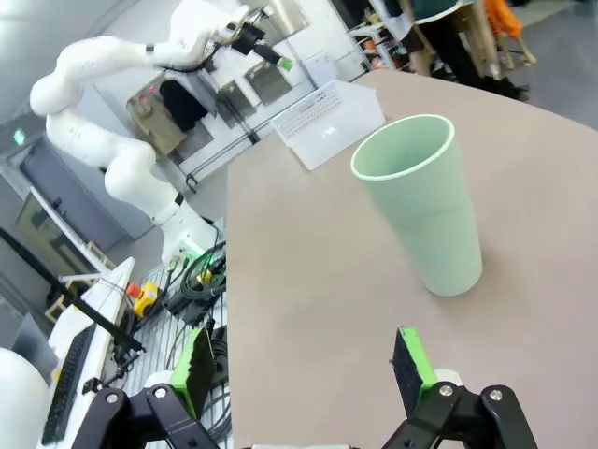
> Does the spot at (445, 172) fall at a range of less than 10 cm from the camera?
No.
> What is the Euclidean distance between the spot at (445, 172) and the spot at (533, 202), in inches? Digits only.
7.8
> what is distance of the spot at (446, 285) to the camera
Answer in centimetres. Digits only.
30.1
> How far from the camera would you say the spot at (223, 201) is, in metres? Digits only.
3.241
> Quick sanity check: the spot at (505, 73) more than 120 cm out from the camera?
Yes.
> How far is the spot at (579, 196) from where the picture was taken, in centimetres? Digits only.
28.7
